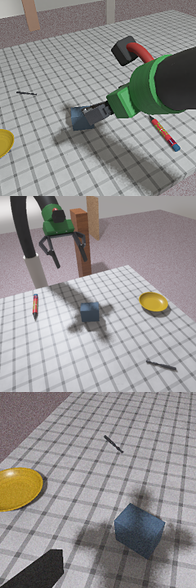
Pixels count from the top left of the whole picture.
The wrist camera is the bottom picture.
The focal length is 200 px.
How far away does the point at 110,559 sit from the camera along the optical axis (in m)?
0.31

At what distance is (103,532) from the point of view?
341 mm

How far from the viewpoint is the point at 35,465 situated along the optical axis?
1.558ft

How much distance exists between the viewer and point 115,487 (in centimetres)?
40.8

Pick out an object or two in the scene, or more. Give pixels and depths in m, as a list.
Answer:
- block [138,530]: 0.267 m
- bowl [8,489]: 0.427 m

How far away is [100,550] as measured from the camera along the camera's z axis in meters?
0.32

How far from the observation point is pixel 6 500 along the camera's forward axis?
40.9cm

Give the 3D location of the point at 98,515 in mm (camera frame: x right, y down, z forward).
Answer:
(3, 47, 365)

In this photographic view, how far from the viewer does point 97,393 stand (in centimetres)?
70.2

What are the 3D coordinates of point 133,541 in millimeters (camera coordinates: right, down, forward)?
(53, 76, 285)

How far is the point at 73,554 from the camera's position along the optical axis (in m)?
0.32
